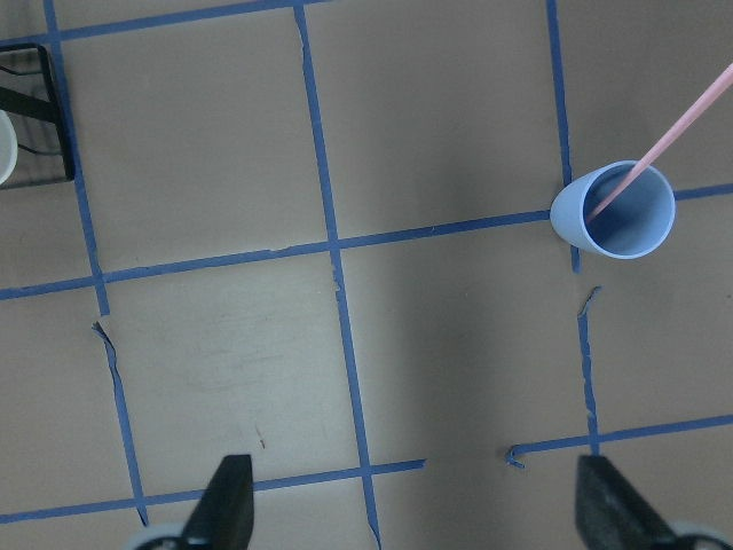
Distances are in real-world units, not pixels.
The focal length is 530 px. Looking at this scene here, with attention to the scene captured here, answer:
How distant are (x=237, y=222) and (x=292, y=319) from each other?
111 millimetres

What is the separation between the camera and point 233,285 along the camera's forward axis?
0.536 m

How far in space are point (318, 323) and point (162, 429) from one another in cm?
19.7

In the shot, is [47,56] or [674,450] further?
[674,450]

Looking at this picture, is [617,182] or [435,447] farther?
[435,447]

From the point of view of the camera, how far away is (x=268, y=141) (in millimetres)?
523

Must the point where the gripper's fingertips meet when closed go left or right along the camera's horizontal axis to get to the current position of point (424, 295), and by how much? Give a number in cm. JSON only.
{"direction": "right", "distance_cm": 4.3}

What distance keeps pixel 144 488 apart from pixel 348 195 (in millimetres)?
372

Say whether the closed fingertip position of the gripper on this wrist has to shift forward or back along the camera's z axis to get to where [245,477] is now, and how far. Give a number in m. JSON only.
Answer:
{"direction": "back", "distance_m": 0.023}

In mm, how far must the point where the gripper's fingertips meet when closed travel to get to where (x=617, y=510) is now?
59

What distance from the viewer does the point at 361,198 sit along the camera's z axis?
0.528 metres

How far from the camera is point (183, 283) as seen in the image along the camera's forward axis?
53.6cm

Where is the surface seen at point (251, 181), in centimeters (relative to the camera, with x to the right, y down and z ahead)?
(-11.7, -9.5, 52.6)

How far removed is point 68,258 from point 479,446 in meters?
0.460

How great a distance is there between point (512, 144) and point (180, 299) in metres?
0.366

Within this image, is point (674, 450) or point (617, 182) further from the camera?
point (674, 450)

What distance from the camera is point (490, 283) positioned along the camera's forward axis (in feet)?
1.762

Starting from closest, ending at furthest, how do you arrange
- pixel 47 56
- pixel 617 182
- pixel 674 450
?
pixel 617 182 < pixel 47 56 < pixel 674 450

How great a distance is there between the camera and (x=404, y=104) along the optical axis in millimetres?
520

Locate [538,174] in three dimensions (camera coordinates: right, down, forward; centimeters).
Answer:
(16.8, -10.2, 52.7)

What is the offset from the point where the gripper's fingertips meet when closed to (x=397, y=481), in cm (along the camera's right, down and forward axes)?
(1.7, 15.7, 39.6)

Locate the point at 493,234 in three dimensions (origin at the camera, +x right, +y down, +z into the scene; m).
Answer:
(0.124, -0.043, 0.532)

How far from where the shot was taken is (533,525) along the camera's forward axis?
0.561m

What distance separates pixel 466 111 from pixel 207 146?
256 mm

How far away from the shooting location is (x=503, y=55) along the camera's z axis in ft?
1.692

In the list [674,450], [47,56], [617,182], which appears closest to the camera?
[617,182]

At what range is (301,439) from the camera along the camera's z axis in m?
0.552
